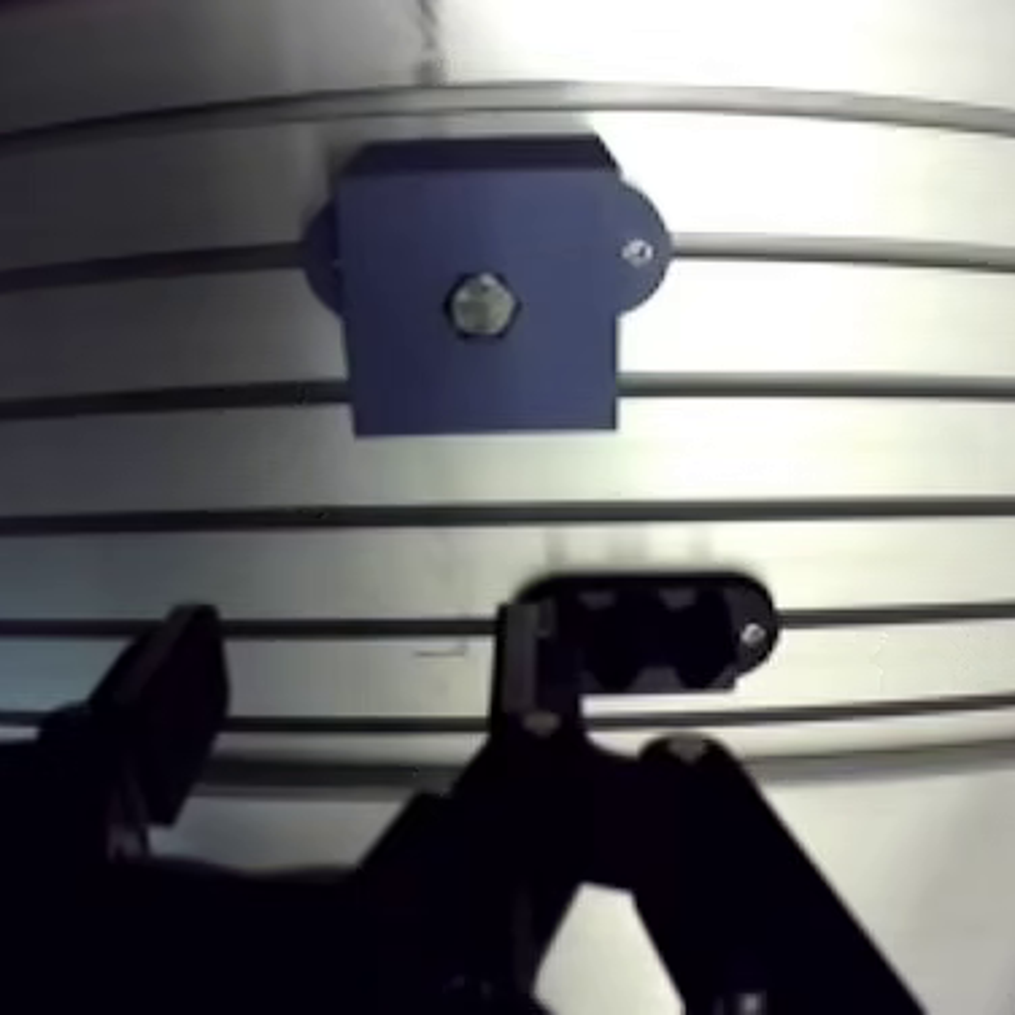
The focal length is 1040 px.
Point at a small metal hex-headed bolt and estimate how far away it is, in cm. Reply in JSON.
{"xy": [484, 303], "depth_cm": 26.7}
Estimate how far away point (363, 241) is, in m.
0.260
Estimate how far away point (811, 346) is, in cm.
34.8
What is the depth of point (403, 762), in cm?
43.9
